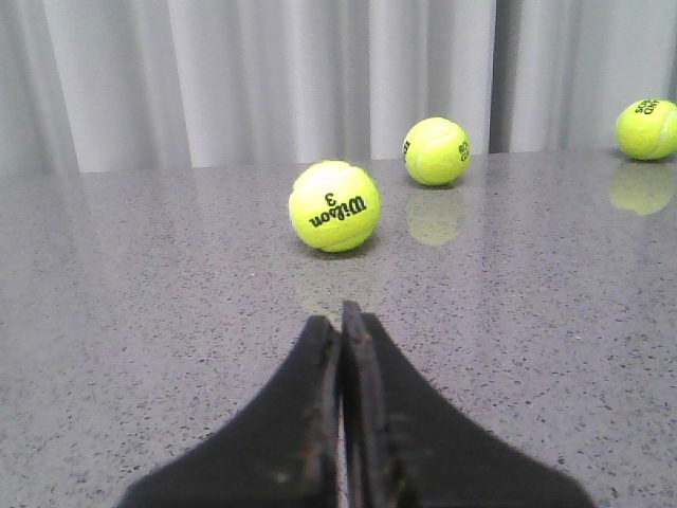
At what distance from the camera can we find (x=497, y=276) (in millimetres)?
345

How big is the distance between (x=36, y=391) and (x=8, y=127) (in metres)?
0.515

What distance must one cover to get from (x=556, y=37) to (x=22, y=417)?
0.642m

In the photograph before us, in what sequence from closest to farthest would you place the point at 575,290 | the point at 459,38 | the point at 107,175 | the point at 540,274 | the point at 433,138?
1. the point at 575,290
2. the point at 540,274
3. the point at 433,138
4. the point at 459,38
5. the point at 107,175

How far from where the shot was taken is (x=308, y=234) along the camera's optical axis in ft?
1.228

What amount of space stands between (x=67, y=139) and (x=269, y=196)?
301 mm

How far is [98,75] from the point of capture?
62.7 cm

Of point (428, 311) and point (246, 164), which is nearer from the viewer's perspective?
point (428, 311)

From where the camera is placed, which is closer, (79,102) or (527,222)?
(527,222)

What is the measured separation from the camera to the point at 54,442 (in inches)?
8.89

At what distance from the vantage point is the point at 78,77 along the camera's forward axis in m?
0.619

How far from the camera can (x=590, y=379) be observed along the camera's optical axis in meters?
0.245

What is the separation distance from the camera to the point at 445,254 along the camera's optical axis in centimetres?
38.4

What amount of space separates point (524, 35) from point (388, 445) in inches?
25.30

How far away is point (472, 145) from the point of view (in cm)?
66.2

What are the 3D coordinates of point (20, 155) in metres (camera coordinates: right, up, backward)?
(-0.407, 0.096, -0.668)

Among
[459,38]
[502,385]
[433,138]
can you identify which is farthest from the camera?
[459,38]

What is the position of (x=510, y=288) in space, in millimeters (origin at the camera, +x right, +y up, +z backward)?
(108, -37, -329)

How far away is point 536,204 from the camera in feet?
1.546

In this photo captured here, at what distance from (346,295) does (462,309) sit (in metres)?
0.073

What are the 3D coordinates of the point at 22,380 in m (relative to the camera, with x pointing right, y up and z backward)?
(-0.163, -0.077, -0.269)

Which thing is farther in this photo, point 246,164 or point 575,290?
point 246,164

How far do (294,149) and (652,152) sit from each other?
407 millimetres
